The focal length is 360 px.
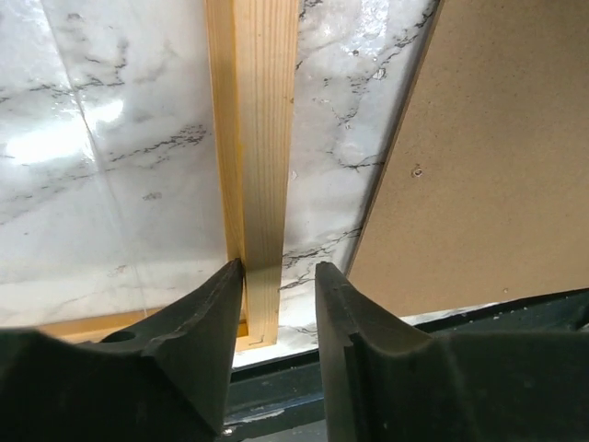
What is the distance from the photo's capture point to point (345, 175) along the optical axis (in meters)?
0.140

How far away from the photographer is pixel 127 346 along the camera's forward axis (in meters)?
0.065

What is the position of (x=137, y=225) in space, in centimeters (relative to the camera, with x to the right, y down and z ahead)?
(-5.9, 0.0, 13.4)

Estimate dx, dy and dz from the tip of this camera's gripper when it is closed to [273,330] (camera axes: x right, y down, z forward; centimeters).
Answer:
(-0.5, 3.2, 2.4)

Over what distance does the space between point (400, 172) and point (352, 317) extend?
75 mm

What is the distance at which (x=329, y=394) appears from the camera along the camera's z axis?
0.108 metres

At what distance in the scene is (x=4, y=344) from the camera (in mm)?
33

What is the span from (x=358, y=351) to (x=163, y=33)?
9.0cm

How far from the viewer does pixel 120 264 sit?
146mm

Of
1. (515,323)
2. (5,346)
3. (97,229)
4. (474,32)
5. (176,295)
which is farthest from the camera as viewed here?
(515,323)

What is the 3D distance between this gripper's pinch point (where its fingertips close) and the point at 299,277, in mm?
33

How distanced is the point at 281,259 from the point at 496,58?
10.1 centimetres

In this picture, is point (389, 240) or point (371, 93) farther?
point (389, 240)

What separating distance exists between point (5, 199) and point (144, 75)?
2.50 inches

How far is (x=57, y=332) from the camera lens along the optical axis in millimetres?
163

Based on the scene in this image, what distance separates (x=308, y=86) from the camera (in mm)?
111

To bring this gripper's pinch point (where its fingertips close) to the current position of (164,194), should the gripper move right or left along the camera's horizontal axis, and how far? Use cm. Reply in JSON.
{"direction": "left", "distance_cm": 4.1}

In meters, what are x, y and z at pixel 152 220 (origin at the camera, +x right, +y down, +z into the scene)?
(-0.054, -0.002, 0.134)

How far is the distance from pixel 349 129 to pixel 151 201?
7.5 centimetres

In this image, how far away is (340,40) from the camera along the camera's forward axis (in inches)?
4.09

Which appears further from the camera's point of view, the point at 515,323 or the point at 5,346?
the point at 515,323

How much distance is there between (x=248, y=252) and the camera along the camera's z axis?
13.0 centimetres

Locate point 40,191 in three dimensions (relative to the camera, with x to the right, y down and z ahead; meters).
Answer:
(-0.083, -0.011, 0.115)

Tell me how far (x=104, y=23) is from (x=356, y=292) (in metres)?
0.097

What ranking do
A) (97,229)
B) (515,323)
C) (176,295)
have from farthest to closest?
(515,323), (176,295), (97,229)

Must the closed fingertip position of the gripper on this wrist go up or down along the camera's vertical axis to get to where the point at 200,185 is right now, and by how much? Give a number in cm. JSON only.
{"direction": "up", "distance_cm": 3.3}
